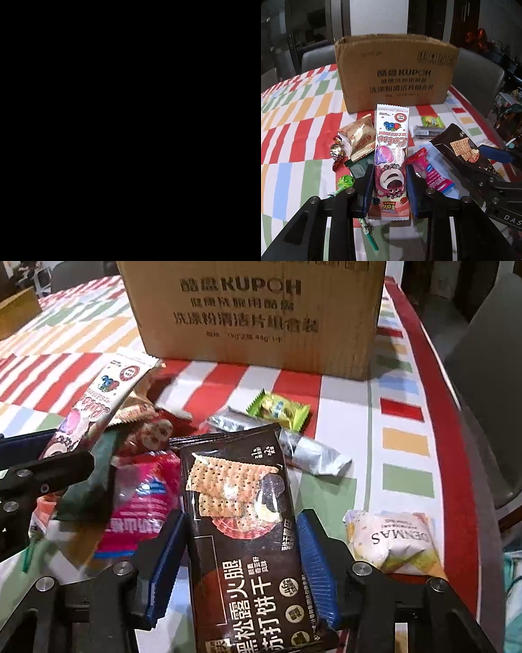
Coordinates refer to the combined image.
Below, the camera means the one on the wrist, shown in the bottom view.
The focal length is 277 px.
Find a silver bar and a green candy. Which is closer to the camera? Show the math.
Silver bar: at (309, 453), depth ≈ 17.1 cm
Green candy: at (277, 410), depth ≈ 20.2 cm
Depths: 17.1 < 20.2
Closer: silver bar
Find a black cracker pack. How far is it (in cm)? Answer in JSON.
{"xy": [237, 491], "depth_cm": 12.5}
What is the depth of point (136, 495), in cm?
14.5
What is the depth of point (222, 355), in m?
0.260
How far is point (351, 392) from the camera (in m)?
0.226
